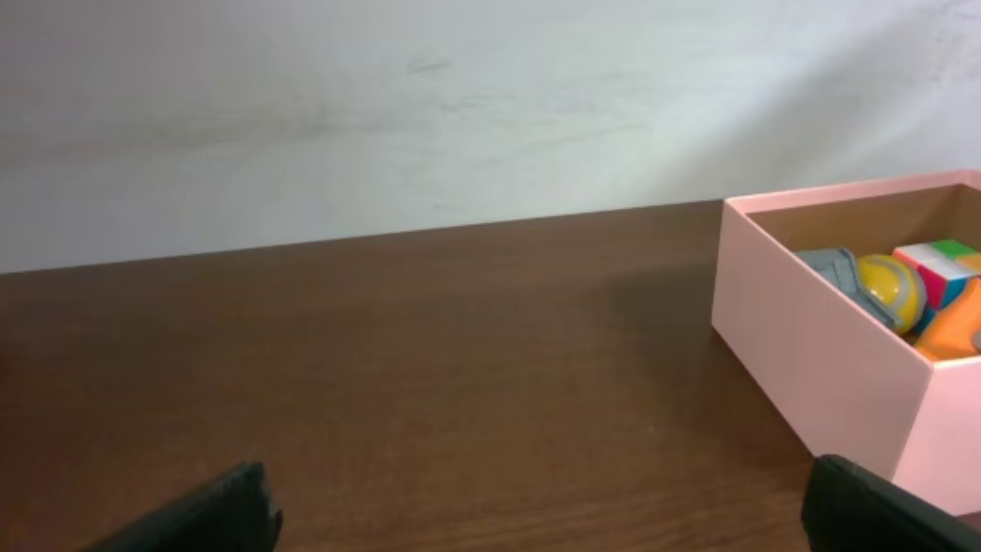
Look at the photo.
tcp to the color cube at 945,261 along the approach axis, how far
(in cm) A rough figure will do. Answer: 28 centimetres
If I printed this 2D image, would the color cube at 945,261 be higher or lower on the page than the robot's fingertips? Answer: higher
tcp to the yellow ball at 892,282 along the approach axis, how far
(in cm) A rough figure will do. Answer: 26 centimetres
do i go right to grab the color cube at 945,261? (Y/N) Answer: Y
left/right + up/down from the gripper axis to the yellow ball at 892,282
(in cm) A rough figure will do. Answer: 23 centimetres right, then 8 centimetres down
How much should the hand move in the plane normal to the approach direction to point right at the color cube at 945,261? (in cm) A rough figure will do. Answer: 28 centimetres right, then 8 centimetres down
